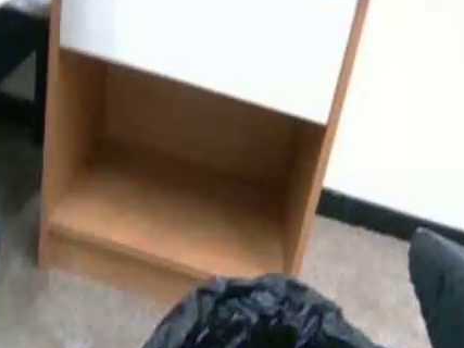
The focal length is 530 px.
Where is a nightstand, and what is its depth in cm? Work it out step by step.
Location: (209, 20)
Edges: (49, 60), (335, 132)
Apparent size = √((335 − 49)² + (132 − 60)²) = 295 px
True size ≈ 38.7 cm
Depth = focal length × true size ÷ apparent size = 530 × 38.7 ÷ 295 = 69.5 cm
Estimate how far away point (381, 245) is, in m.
1.061
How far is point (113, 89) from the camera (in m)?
0.990
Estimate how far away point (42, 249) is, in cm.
78.7
